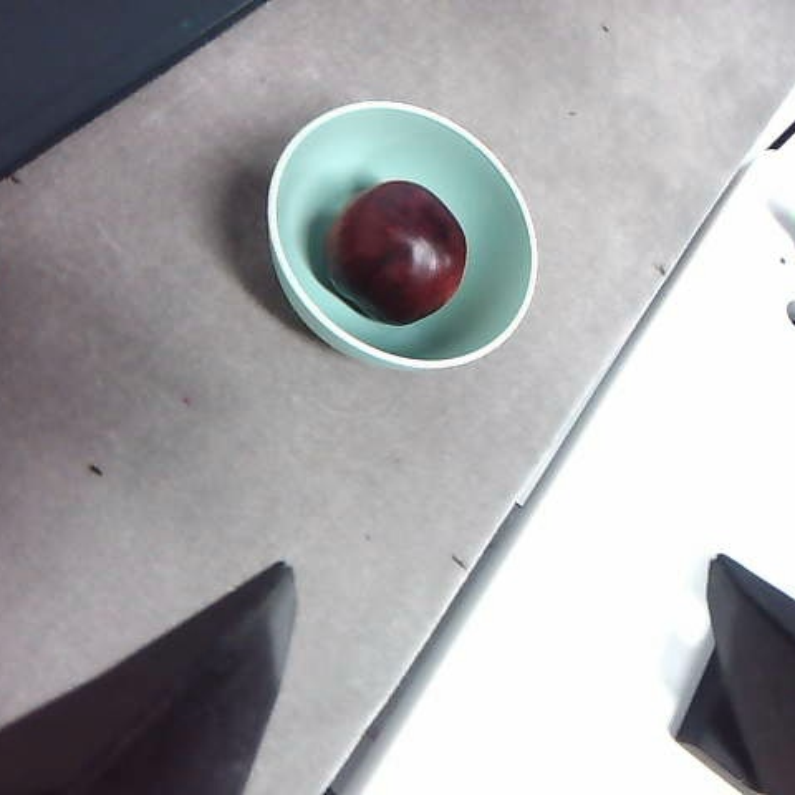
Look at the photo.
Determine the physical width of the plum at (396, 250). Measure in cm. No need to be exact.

Maybe 6 centimeters.

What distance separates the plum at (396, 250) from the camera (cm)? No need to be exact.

That's 31 centimeters.

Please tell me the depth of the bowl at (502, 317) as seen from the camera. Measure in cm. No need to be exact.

I'd say 34 centimeters.

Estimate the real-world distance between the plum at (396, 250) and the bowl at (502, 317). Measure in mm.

Looks like 59 millimeters.

